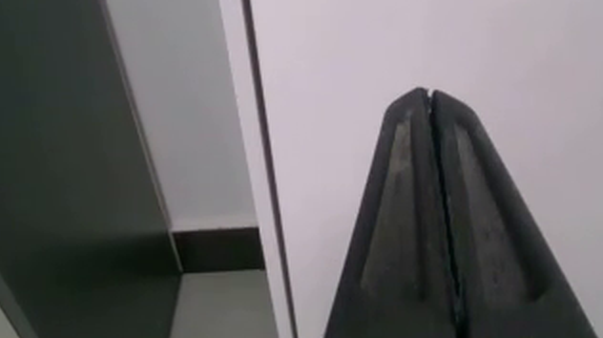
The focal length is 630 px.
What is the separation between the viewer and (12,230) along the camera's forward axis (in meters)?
0.422

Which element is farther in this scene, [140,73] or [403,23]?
[140,73]

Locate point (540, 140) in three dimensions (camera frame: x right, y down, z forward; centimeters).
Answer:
(13.1, -1.5, 33.2)

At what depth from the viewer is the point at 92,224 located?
1.805ft

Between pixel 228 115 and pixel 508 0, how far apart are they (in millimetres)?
425

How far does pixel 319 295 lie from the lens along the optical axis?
1.383 feet

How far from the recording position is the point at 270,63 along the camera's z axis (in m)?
0.303

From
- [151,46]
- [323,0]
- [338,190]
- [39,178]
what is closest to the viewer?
[323,0]

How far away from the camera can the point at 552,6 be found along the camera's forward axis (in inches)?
11.00

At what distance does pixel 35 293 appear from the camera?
1.482 ft

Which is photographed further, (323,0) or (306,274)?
(306,274)

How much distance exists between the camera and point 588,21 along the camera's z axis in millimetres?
284

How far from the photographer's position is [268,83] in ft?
1.018

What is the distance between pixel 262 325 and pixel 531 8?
1.863ft

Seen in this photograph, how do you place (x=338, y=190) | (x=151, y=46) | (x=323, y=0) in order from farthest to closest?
(x=151, y=46) > (x=338, y=190) > (x=323, y=0)

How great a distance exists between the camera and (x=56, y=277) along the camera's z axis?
0.482 meters

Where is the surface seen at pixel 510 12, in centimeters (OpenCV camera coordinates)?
(9.7, -7.3, 28.2)

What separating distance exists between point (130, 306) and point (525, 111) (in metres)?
0.453

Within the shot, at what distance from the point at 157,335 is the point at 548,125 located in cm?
52.7

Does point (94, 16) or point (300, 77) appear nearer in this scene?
point (300, 77)

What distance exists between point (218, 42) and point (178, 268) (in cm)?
31.5

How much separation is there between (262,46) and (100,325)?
1.173 ft

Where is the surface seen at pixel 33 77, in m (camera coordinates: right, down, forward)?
(-0.182, -0.063, 0.451)
